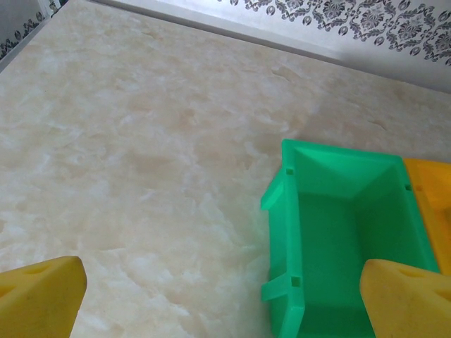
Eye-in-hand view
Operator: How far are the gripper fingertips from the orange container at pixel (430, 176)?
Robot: 278 mm.
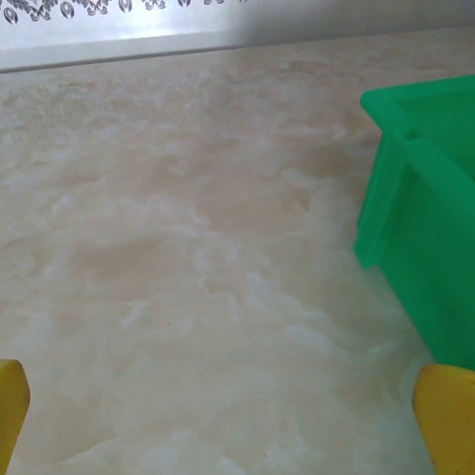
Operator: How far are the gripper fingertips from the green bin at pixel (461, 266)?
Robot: 98 mm.
